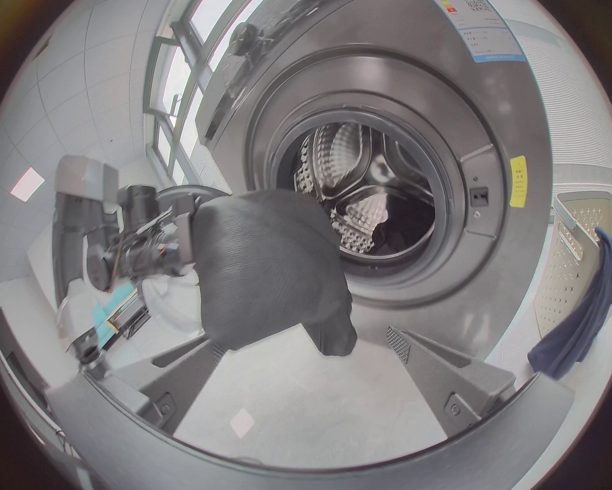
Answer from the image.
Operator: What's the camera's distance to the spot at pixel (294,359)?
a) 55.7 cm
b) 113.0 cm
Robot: a)
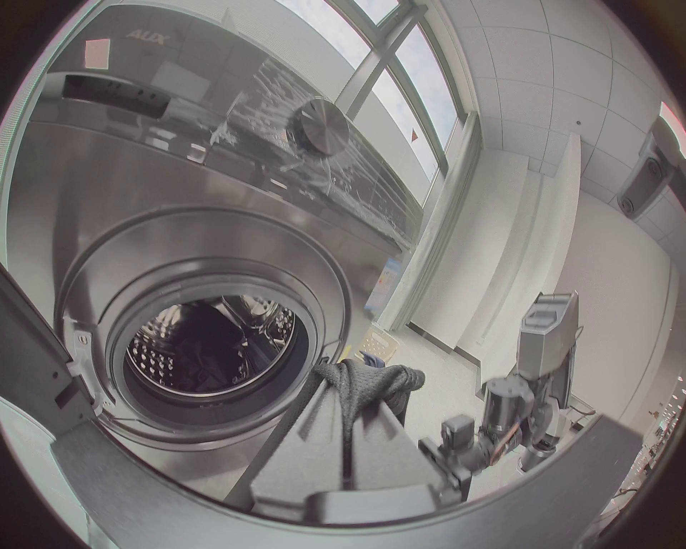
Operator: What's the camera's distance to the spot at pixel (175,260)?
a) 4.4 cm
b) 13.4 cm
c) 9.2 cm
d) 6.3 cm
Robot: b)
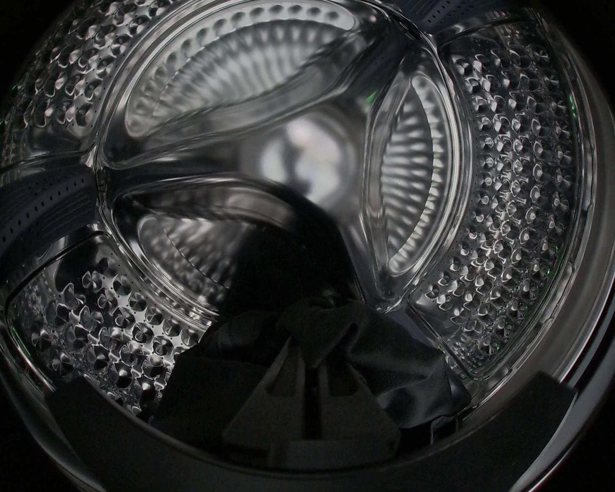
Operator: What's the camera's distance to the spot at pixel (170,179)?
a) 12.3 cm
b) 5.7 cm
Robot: a)
